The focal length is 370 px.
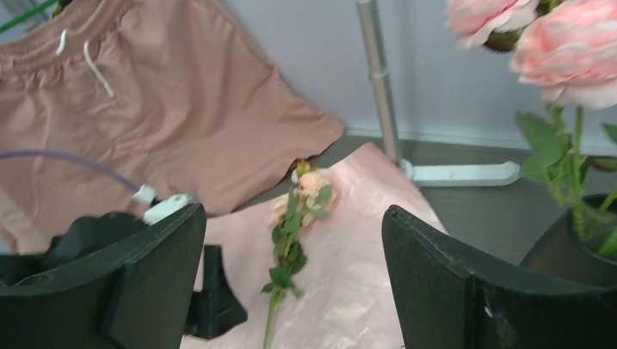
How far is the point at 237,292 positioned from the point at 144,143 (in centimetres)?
30.4

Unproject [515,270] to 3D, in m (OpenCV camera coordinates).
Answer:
(0.046, 0.021, 0.083)

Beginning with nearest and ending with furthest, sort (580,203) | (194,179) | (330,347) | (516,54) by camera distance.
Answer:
(516,54) → (580,203) → (330,347) → (194,179)

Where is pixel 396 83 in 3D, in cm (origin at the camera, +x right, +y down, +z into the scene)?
(15.1, -15.7, 64.3)

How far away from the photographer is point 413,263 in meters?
0.112

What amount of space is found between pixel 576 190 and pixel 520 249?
10.00 inches

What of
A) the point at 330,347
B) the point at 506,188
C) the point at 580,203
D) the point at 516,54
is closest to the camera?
the point at 516,54

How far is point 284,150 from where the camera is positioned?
73.3 centimetres

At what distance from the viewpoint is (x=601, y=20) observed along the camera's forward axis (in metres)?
0.215

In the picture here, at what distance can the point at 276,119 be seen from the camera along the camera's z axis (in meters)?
0.743

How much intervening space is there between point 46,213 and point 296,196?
392 millimetres

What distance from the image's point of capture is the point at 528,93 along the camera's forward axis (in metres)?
0.574

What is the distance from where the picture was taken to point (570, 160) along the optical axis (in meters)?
0.306

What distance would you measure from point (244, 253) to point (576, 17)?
0.542m

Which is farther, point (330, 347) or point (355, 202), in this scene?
point (355, 202)

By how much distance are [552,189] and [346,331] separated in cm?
32.9

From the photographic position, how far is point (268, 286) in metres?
0.579

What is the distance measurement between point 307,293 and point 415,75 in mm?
392

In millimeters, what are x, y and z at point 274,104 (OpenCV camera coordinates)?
(-68, -138, 726)

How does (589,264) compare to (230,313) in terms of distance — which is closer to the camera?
(589,264)

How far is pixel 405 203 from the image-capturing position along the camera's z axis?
1.995ft

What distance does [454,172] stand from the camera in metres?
0.613
